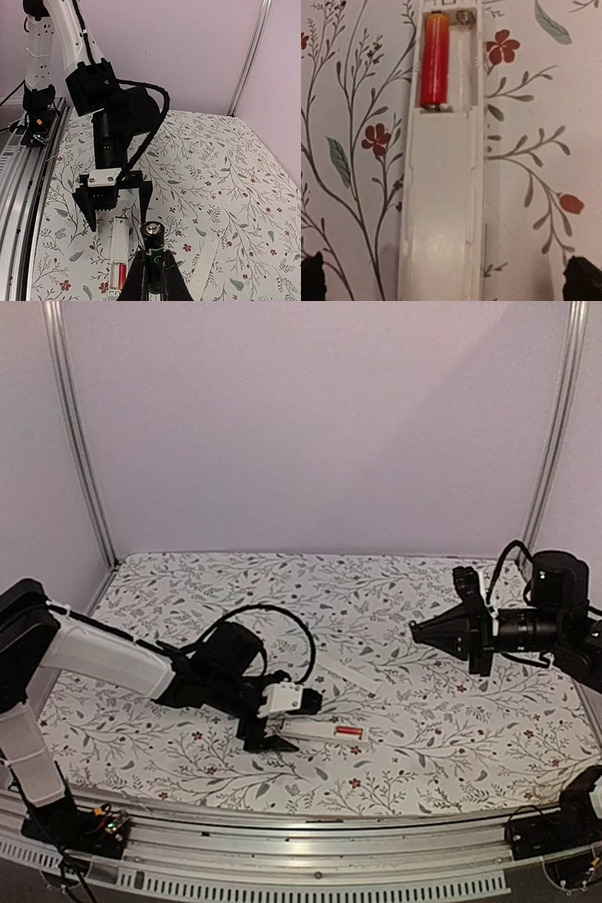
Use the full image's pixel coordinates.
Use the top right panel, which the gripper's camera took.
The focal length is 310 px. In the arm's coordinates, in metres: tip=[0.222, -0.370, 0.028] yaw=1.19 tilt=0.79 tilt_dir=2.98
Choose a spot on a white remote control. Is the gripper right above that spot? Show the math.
White remote control: pixel (439, 205)
Going straight down, the gripper lands at: (446, 275)
Gap right in the picture: about -0.003 m
Gap up in the picture: about 0.025 m
Picture right, in the arm's axes = (cos(yaw), sin(yaw)) = (cos(1.19), sin(1.19)) = (0.372, 0.928)
Picture up, in the arm's axes = (-sin(yaw), cos(yaw)) = (-0.928, 0.372)
Move = gap right * picture right + gap up * picture up = -0.003 * (0.372, 0.928) + 0.025 * (-0.928, 0.372) = (-0.024, 0.007) m
Target = tip + move = (0.222, -0.370) + (-0.024, 0.007) = (0.198, -0.363) m
Distance to move = sqrt((-0.024)^2 + 0.007^2) = 0.025 m
Lined up (within 0.02 m)? 0.025 >= 0.02, so no
